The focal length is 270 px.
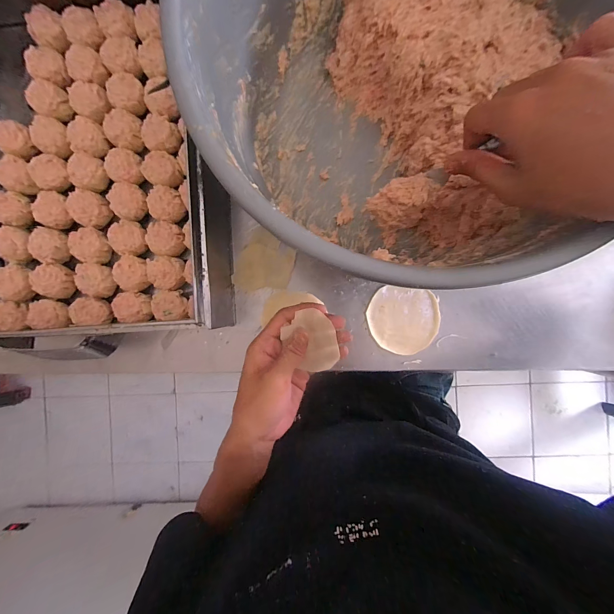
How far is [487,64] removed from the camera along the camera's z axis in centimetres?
24.3

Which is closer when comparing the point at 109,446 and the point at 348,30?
the point at 348,30

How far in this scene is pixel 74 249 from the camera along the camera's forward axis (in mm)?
312

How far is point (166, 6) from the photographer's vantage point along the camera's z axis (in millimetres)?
177

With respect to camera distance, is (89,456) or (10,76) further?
(89,456)

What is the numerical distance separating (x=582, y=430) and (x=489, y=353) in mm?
1472

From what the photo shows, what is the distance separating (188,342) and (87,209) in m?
0.19

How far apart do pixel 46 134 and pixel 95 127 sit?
5.7 centimetres

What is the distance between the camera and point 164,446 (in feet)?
3.85

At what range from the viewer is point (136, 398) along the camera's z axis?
1.20m

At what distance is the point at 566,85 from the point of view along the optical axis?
150mm

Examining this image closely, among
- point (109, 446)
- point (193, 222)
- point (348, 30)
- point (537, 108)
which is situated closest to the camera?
point (537, 108)

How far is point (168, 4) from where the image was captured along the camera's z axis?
0.580 feet

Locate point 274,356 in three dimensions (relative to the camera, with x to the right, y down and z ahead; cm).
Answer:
(-3.3, 5.1, 27.4)

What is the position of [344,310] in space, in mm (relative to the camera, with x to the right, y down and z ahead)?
(48, 5, 342)

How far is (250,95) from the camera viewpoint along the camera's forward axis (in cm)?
28.6

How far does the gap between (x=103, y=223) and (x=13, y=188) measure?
0.11 meters

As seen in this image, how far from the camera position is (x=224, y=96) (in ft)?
0.80

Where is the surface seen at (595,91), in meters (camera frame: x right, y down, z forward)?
(0.157, -0.117, 0.144)

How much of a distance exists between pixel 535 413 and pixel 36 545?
2.06 meters

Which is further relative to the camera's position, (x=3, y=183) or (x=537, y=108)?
(x=3, y=183)

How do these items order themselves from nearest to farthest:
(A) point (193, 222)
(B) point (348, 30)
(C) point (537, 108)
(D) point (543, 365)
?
(C) point (537, 108), (A) point (193, 222), (B) point (348, 30), (D) point (543, 365)

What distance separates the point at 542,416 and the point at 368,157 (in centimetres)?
137.1
